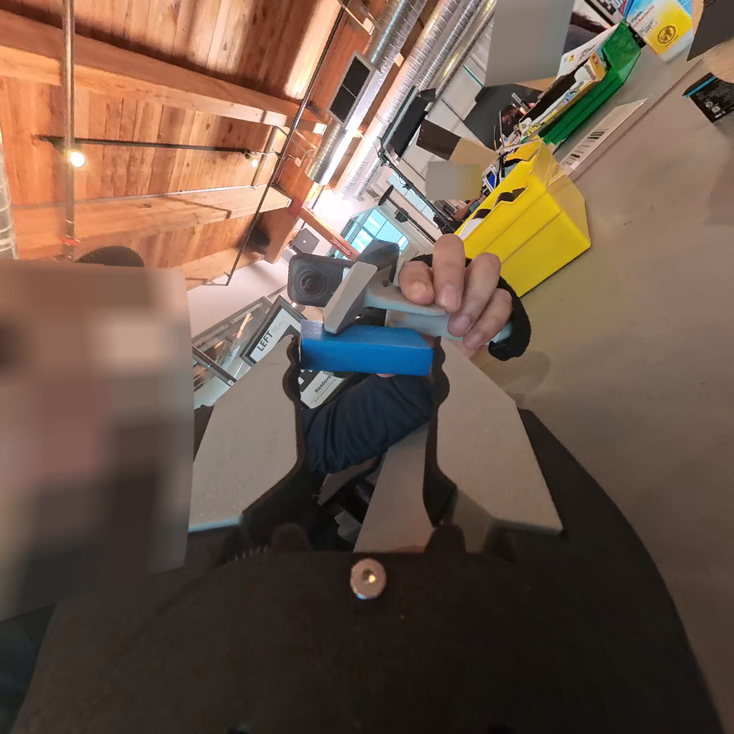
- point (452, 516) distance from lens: 0.070 m
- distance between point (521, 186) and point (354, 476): 0.566 m
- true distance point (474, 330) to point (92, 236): 3.683 m
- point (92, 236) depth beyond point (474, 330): 2.487 m
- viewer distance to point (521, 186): 0.465 m
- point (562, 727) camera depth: 0.037 m
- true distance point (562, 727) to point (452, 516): 0.035 m
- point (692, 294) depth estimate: 0.179 m
